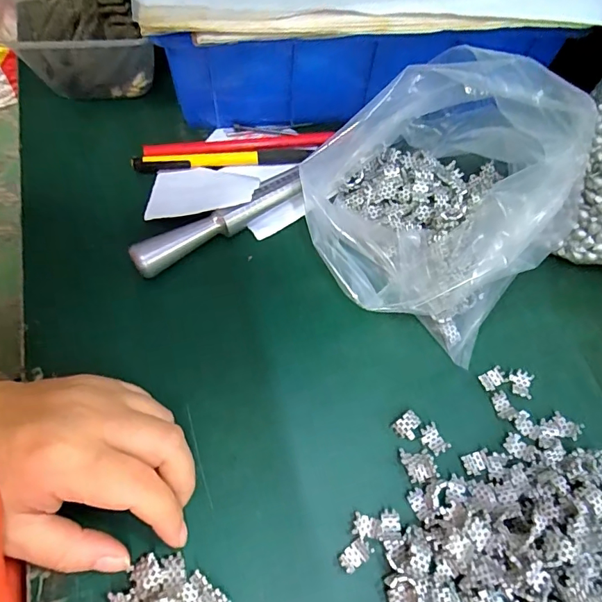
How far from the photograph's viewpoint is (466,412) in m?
0.274

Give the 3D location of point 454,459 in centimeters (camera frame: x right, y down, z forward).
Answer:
(8.7, 9.0, 26.0)

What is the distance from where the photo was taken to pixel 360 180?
312mm

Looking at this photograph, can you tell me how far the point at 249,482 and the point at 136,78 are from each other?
30.4 centimetres

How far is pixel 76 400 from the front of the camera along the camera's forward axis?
22.2cm

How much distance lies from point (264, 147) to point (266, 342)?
0.149 meters

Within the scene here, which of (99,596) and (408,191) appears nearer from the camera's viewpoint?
(99,596)

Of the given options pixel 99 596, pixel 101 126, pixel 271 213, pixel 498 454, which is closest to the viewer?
pixel 99 596

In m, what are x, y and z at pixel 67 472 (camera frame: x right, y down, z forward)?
(-0.099, 0.073, 0.196)

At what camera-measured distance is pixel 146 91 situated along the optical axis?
362 mm

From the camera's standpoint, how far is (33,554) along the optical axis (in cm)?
20.8

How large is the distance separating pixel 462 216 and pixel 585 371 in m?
0.127

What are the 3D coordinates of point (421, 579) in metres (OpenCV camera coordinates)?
(0.060, 0.140, 0.231)

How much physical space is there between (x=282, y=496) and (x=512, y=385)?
15.2 centimetres

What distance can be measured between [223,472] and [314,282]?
0.128m

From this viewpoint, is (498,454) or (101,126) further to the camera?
(101,126)

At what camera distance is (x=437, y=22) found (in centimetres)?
26.5

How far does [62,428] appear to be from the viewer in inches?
8.11

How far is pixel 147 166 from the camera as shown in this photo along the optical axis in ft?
1.082

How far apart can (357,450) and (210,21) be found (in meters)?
0.252

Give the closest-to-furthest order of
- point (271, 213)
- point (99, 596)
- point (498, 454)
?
point (99, 596) → point (498, 454) → point (271, 213)

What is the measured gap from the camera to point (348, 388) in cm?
27.7
